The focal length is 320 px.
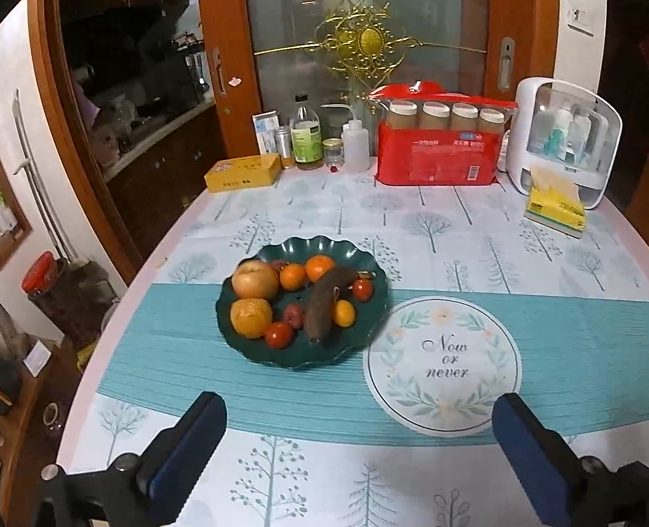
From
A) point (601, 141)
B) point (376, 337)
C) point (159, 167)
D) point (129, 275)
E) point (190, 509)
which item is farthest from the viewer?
point (159, 167)

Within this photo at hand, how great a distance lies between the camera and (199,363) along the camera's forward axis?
1.285 feet

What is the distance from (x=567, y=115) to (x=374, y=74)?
0.498 meters

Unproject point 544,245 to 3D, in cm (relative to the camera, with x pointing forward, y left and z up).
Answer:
(49.9, -41.6, 4.9)

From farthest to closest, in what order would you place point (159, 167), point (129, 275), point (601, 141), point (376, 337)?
point (159, 167) → point (129, 275) → point (601, 141) → point (376, 337)

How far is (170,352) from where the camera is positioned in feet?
1.345

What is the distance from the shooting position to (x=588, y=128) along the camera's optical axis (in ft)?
1.715

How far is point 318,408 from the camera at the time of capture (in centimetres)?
32.8

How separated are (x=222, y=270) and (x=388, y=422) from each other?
14.50 inches

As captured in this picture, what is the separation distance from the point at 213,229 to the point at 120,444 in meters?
0.451

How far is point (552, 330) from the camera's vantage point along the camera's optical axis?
0.358 metres

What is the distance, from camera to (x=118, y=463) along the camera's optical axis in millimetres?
61

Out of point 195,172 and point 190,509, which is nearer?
point 190,509

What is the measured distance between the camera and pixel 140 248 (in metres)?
1.401

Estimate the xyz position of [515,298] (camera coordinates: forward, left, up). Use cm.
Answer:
(41.3, -28.7, -4.5)

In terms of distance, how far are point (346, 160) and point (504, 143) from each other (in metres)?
0.448

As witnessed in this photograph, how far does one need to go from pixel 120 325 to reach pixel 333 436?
41.0cm

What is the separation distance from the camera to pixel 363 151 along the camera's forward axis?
2.419 feet

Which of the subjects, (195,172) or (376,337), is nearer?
(376,337)

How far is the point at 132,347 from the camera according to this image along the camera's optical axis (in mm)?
425

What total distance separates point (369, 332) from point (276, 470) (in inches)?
7.62

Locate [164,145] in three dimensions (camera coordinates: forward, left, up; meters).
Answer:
(1.562, 0.921, 0.697)

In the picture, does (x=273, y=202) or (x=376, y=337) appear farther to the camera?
(x=273, y=202)
